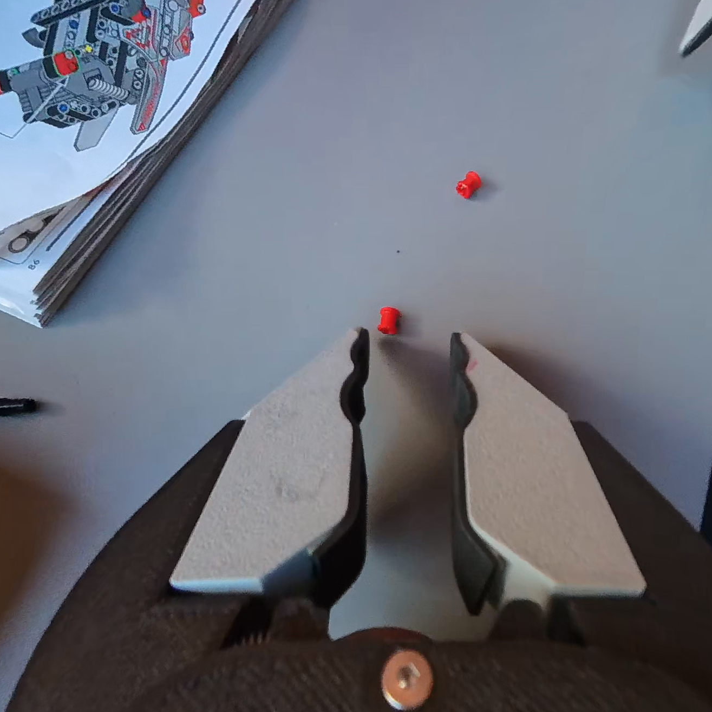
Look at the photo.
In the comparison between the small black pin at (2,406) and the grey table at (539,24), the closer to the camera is the small black pin.
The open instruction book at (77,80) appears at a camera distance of 19.0 centimetres.
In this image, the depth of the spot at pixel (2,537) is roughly 14.4 centimetres.
